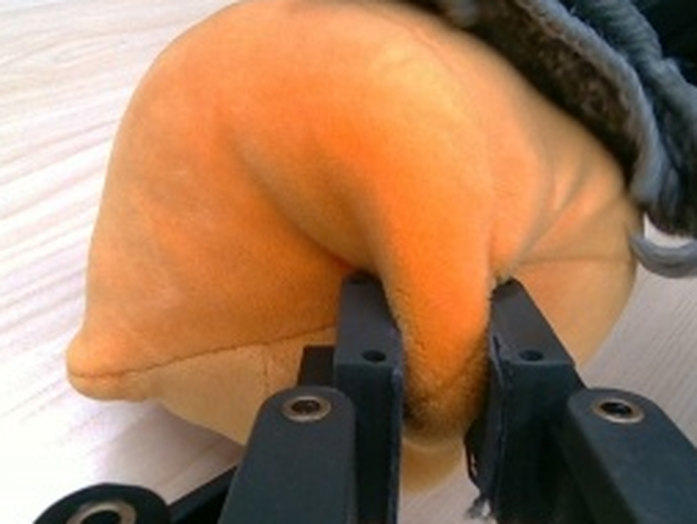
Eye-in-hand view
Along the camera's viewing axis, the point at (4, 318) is 7in out.
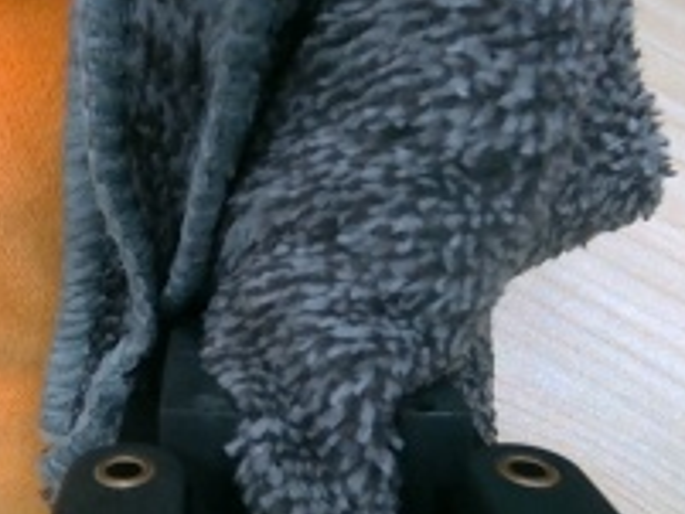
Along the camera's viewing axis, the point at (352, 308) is 3in out.
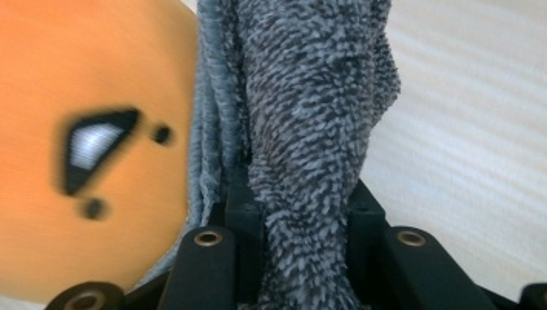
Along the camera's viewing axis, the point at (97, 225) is 5in out.
